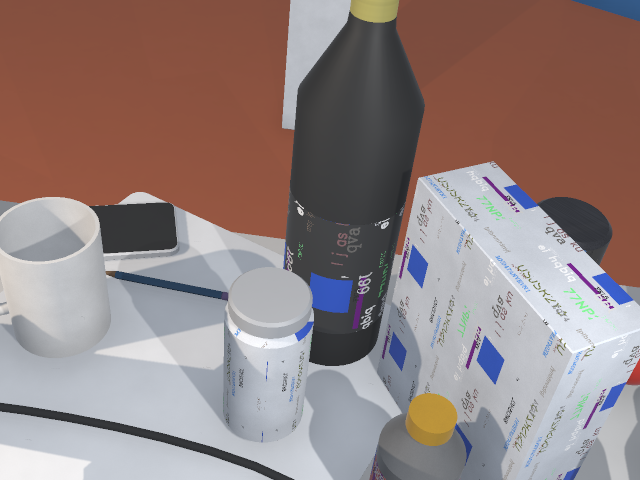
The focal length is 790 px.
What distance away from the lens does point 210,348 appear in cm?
66.5

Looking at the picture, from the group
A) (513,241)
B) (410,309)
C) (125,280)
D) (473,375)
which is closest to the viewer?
(513,241)

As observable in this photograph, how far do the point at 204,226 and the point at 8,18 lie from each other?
82.29 inches

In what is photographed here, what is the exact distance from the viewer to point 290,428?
0.596 m

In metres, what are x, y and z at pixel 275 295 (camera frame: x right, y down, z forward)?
(-0.030, 0.037, 0.533)

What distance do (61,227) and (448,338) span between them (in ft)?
1.081

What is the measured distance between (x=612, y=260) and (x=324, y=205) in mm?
1520

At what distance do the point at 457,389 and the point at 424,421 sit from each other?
0.070 m

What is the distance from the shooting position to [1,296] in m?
0.688

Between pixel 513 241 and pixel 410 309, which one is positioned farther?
pixel 410 309

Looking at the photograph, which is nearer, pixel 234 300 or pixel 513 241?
pixel 513 241

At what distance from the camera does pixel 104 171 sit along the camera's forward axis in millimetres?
1986

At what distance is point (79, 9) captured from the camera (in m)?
2.631

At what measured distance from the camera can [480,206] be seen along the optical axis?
0.508m

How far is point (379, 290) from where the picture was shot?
623 millimetres

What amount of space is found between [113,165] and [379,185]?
5.180ft

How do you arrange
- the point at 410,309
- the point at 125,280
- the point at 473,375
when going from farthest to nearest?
the point at 125,280 → the point at 410,309 → the point at 473,375

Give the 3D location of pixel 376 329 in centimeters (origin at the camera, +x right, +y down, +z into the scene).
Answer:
(4.7, 7.5, 66.4)

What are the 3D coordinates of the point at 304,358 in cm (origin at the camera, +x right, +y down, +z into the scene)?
(-1.1, 8.3, 55.2)

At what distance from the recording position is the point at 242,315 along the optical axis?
51.7cm

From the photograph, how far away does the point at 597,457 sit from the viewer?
0.617m

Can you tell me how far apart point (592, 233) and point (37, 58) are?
2108 millimetres

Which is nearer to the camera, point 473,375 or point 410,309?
point 473,375
